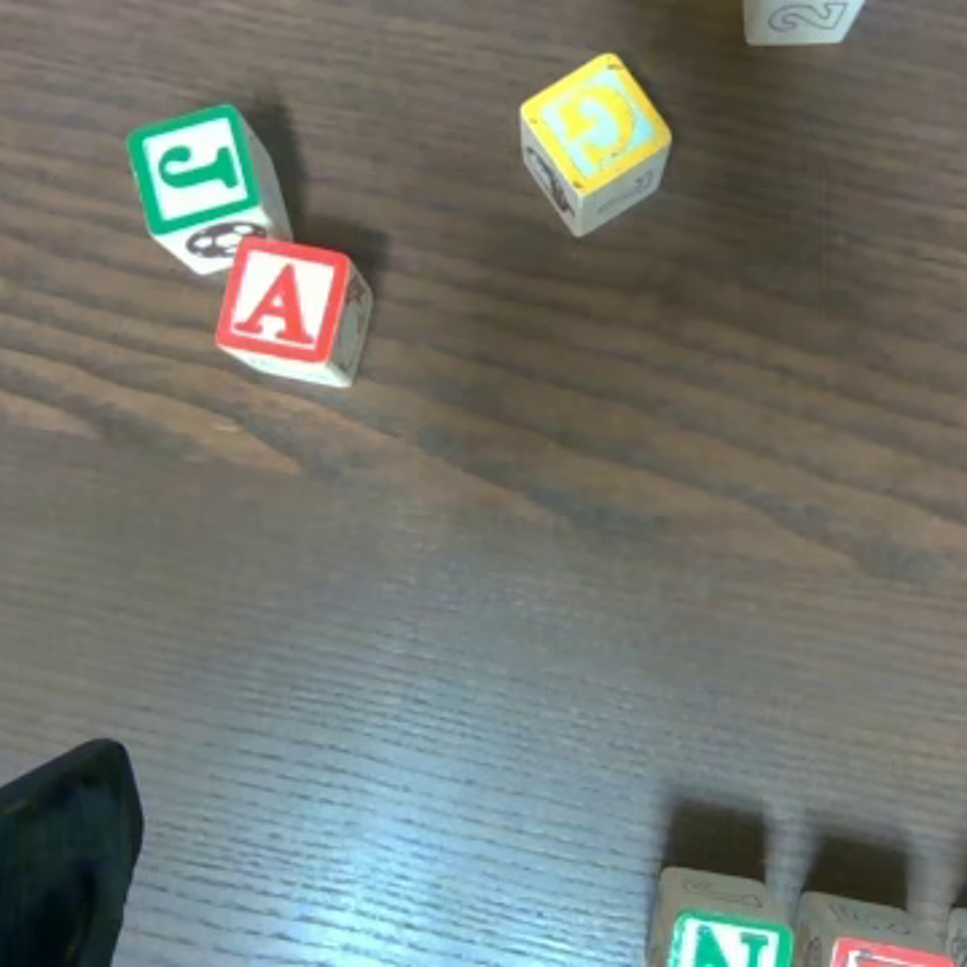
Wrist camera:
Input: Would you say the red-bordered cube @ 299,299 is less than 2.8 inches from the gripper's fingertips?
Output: No.
